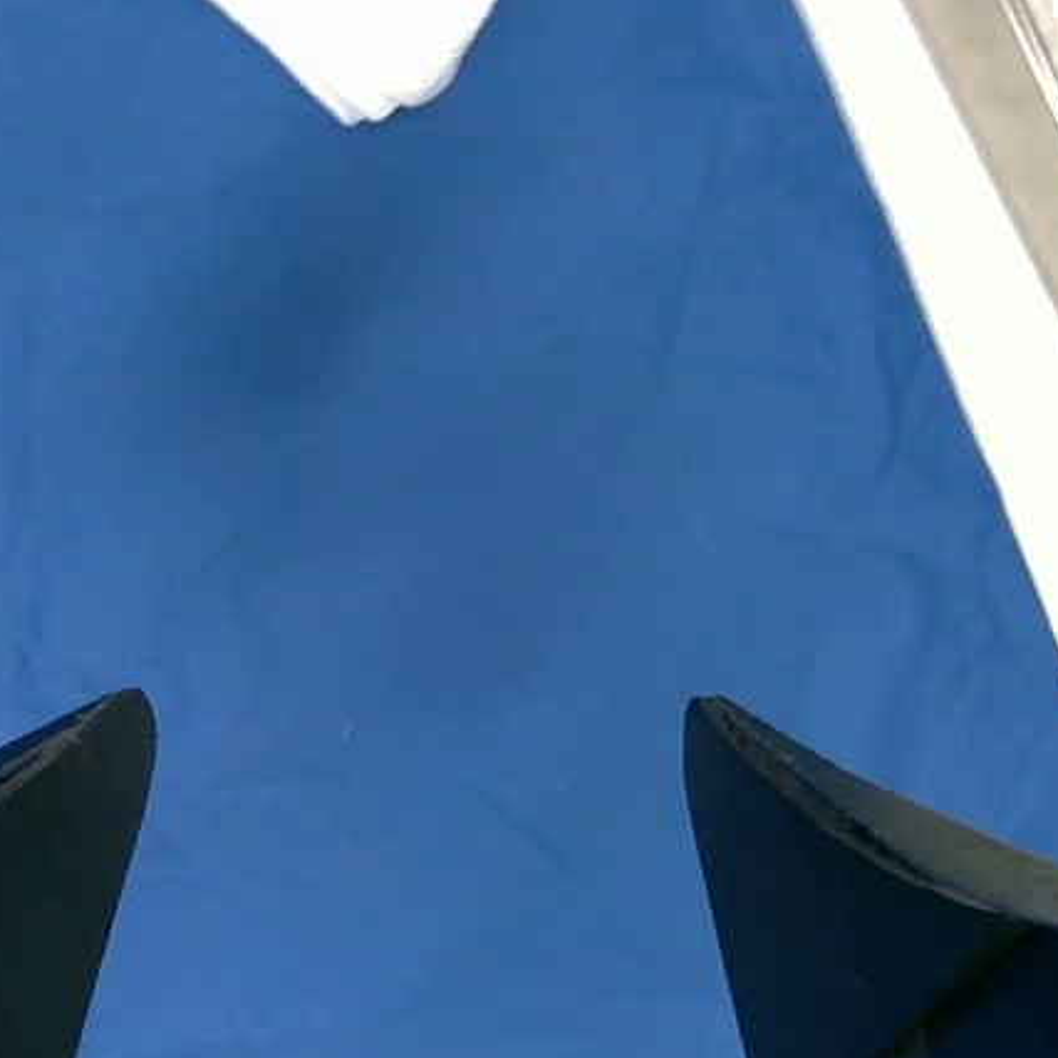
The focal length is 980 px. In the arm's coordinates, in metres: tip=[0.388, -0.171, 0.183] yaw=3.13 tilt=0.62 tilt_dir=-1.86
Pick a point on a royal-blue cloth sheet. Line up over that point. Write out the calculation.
Royal-blue cloth sheet: at (454, 437)
Going straight down, the gripper lands at: (344, 508)
Gap right in the image ≈ 0.034 m
Gap up in the image ≈ 0.022 m
Image right, in the arm's axes = (cos(yaw), sin(yaw)) = (cos(3.13), sin(3.13)) = (-1.000, 0.012)
Image up, in the arm's axes = (-sin(yaw), cos(yaw)) = (-0.012, -1.000)
Move = gap right × image right + gap up × image up = 0.034 × (-1.000, 0.012) + 0.022 × (-0.012, -1.000) = (-0.034, -0.022) m
New position = tip + move = (0.388, -0.171) + (-0.034, -0.022) = (0.354, -0.193) m
Distance to move = √((-0.034)² + (-0.022)²) = 0.040 m
Lined up already (within 0.02 m)? 0.040 ≥ 0.02, so no
